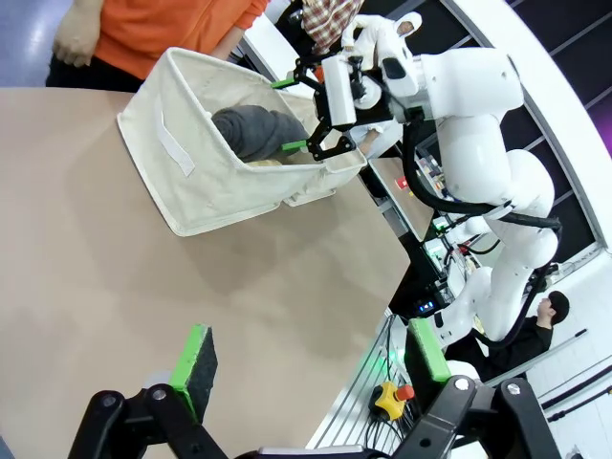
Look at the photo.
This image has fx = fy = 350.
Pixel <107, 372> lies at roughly 26.8cm from the camera.
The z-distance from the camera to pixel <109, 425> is 7.9cm.
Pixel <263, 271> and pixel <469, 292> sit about 71.6cm from each other.
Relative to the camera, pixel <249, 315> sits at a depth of 45.6cm.
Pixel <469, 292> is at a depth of 96.2cm.
